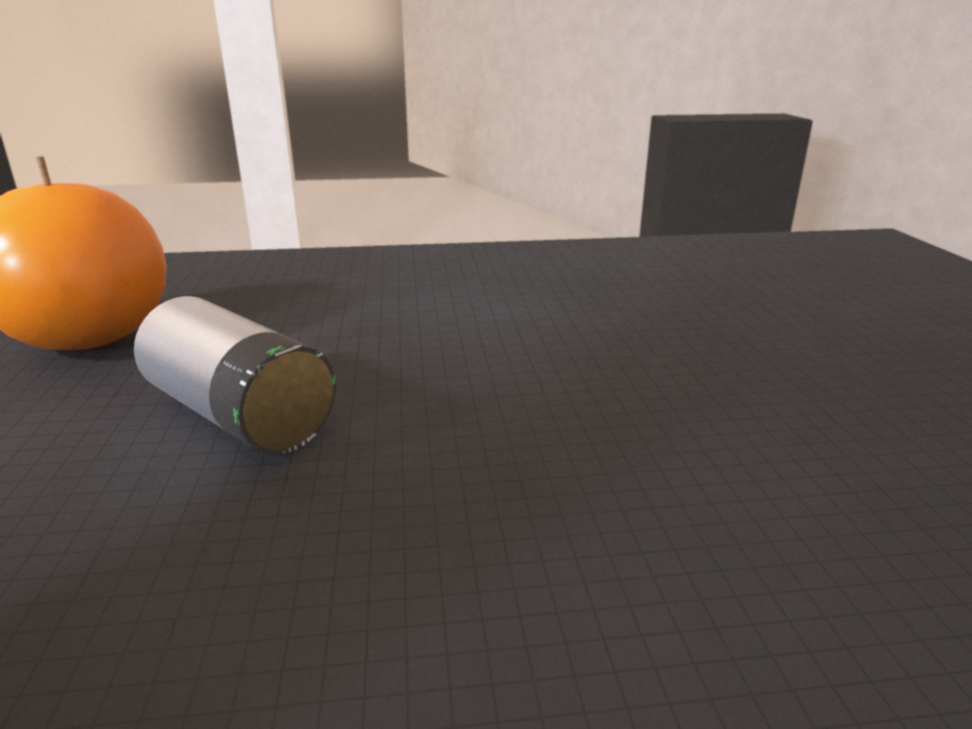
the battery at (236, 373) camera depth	18.9 cm
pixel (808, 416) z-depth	22.3 cm
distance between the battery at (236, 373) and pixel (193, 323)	3.3 cm
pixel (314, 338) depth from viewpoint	27.9 cm
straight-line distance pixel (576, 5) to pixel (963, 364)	321.2 cm
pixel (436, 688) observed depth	13.2 cm
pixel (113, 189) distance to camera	411.2 cm
